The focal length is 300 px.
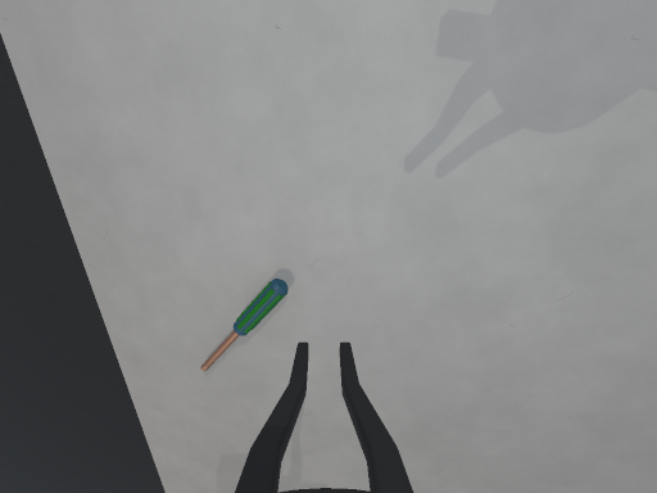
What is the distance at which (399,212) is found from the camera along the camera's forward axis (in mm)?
226

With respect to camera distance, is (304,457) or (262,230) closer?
(262,230)

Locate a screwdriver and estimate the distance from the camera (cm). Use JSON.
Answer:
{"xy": [252, 316], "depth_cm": 27.2}

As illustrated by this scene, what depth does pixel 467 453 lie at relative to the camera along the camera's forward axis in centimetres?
33.2

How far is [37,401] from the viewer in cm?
176.4

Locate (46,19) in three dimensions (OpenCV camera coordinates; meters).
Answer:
(-0.197, -0.159, 0.208)

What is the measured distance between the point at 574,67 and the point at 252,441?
1.595ft

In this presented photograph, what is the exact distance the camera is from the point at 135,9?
0.196 meters

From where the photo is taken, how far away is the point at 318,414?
13.56 inches

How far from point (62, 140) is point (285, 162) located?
0.192 m

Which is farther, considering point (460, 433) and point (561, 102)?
point (460, 433)

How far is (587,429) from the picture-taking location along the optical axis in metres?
0.288

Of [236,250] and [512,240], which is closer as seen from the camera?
[512,240]

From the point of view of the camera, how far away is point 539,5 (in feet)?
0.535

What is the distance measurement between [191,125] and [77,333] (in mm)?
1707

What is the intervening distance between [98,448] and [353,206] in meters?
2.602

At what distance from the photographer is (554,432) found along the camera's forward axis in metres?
0.296

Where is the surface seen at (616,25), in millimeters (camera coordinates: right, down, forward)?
(157, -120, 161)
